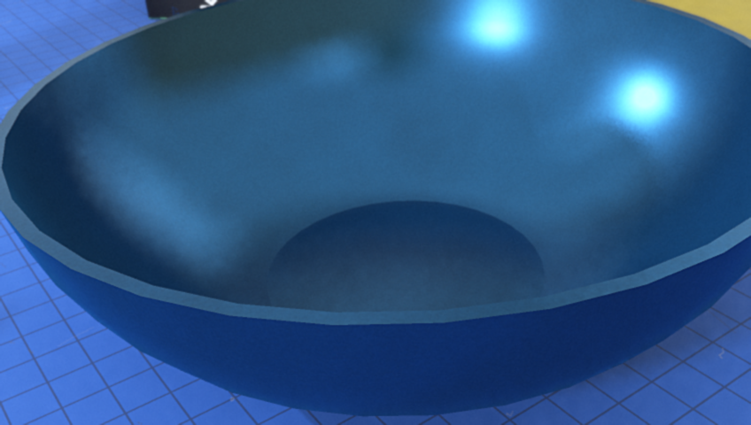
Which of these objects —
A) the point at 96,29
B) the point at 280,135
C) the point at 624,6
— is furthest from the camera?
the point at 96,29

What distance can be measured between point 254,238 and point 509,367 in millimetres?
125

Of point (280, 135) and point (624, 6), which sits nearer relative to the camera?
point (624, 6)

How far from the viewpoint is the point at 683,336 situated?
20.5cm

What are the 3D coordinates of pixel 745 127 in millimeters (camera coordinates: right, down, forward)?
(90, -21, 206)

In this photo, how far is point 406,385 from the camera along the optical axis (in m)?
0.136

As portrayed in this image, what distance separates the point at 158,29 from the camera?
0.251m

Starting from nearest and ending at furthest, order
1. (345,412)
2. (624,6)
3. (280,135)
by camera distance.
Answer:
(345,412), (624,6), (280,135)

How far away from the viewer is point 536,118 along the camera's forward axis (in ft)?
0.873

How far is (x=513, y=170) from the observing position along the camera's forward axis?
0.860 feet

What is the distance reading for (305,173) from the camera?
267 millimetres

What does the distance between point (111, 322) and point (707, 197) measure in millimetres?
143

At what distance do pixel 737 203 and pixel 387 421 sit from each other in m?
0.094

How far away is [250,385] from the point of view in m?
0.145

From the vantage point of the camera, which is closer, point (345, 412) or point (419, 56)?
point (345, 412)

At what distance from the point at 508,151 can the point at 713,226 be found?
0.267ft

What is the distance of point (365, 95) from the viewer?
28.1 centimetres

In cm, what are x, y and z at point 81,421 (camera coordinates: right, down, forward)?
(-6.6, 4.7, 19.1)

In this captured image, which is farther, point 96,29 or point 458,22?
point 96,29

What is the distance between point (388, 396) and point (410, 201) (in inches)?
4.94

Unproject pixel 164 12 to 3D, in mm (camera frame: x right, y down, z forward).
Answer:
(-111, -105, 445)

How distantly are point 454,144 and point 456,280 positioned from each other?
6.4cm

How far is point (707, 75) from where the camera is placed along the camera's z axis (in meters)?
0.225
